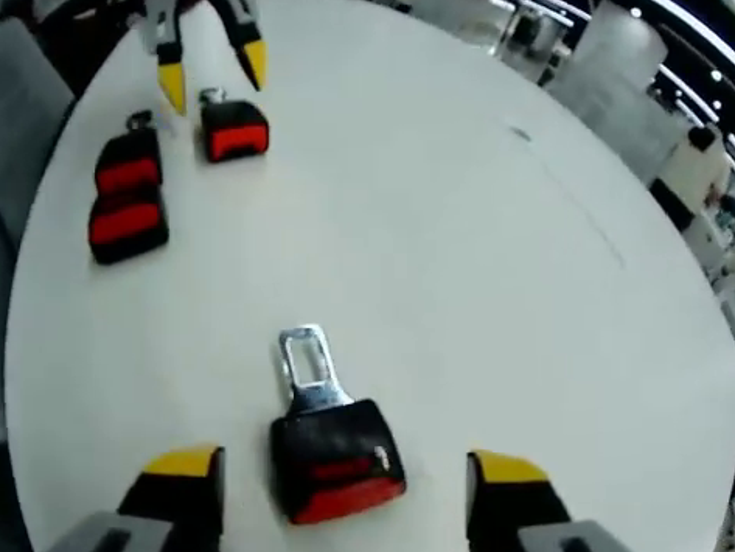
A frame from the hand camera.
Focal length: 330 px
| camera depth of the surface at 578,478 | 16 cm. |
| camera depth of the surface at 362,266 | 20 cm. |
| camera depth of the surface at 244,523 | 11 cm. |
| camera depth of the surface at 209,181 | 22 cm. |
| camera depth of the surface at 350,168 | 26 cm. |
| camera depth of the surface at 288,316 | 17 cm. |
